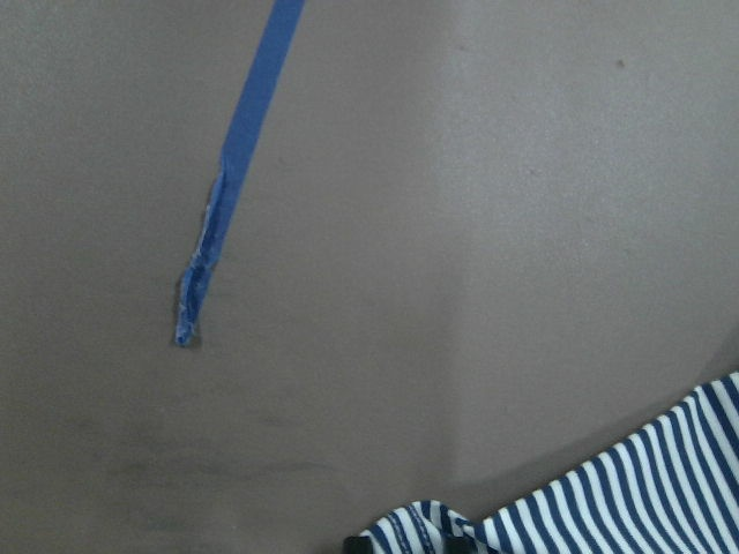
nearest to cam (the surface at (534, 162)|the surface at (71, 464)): the surface at (71, 464)
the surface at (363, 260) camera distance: 7 inches
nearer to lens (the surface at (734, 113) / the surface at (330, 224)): the surface at (330, 224)
